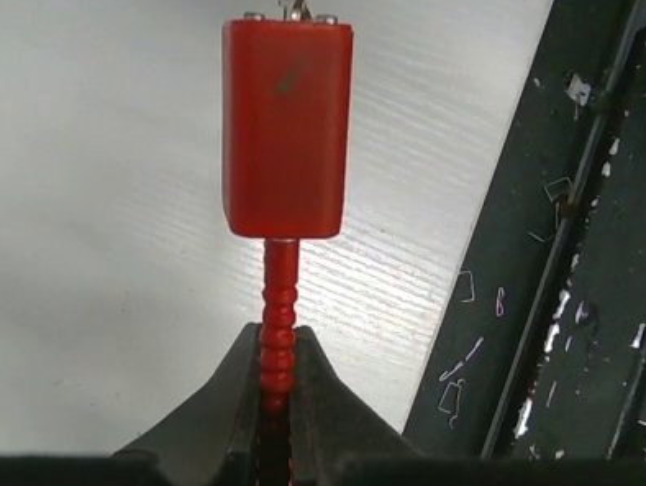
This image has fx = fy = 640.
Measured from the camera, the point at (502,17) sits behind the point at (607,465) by 9.3 inches.
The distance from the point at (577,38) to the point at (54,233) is 9.5 inches.
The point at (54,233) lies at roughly 9.2 inches from the camera.
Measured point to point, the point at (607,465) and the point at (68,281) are 9.0 inches apart.
